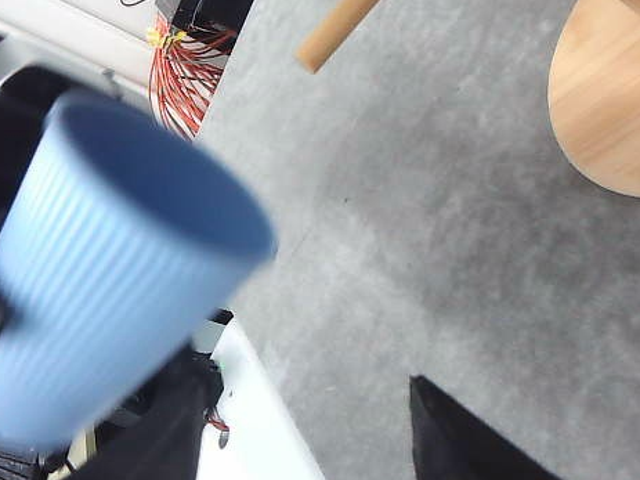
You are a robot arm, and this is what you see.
Between point (x=574, y=151) and point (x=413, y=284), which is further from where the shot was taken?

point (x=413, y=284)

Between point (x=589, y=172) and point (x=91, y=7), which is further from where the shot was taken?

point (x=91, y=7)

Between point (x=44, y=216) and point (x=375, y=253), which is further from where the shot was taken?

point (x=375, y=253)

What is the distance between point (x=326, y=471) and point (x=375, y=253), measured point to point? No need to be exact.

roughly 15 cm

What distance is point (x=326, y=471) from the camera at? No need to be exact.

roughly 39 cm

Report the point-to-point distance between point (x=44, y=216) and point (x=589, y=172). No need to be exact.

roughly 23 cm

